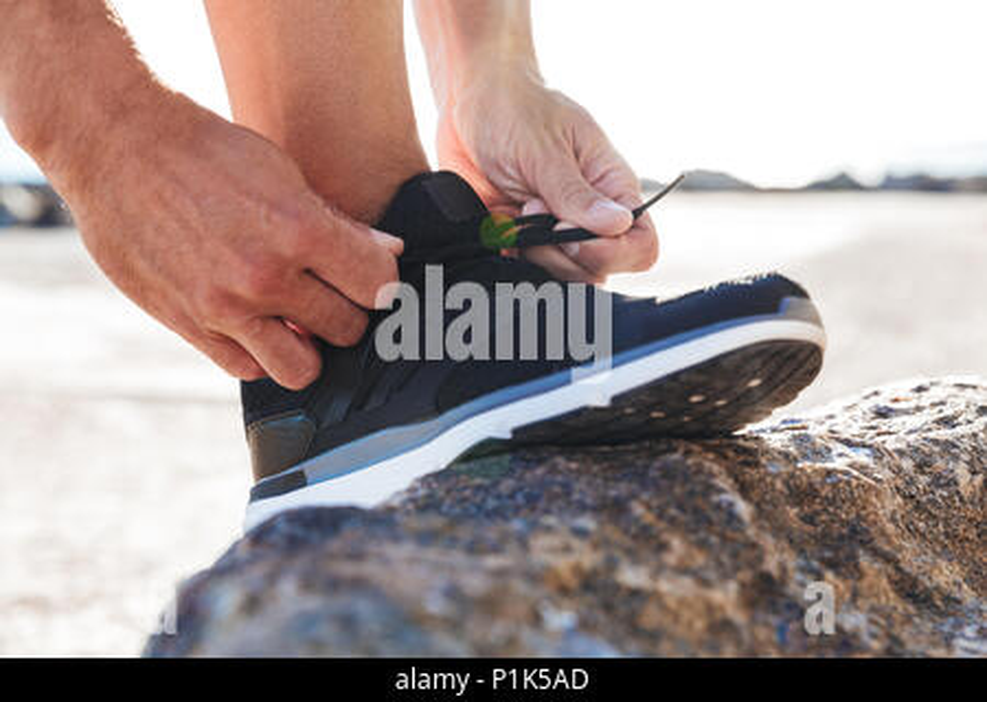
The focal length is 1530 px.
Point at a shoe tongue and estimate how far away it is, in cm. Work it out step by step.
Location: (435, 213)
Edges: (378, 222), (485, 207)
Apparent size = √((485 − 378)² + (222 − 207)²) = 108 px
True size ≈ 5.8 cm
Depth = focal length × true size / apparent size = 1530 × 5.8 / 108 = 82.2 cm
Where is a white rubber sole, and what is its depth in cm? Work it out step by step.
Location: (525, 413)
Edges: (244, 523), (814, 325)
Apparent size = √((814 − 244)² + (523 − 325)²) = 603 px
True size ≈ 28.5 cm
Depth = focal length × true size / apparent size = 1530 × 28.5 / 603 = 72.3 cm
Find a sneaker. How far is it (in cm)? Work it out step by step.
Location: (523, 391)
Edges: (246, 409), (821, 325)
Apparent size = √((821 − 246)² + (409 − 325)²) = 581 px
True size ≈ 27.8 cm
Depth = focal length × true size / apparent size = 1530 × 27.8 / 581 = 73.2 cm
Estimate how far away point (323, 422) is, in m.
0.797
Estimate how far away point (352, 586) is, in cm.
57.4
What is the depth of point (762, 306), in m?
0.699
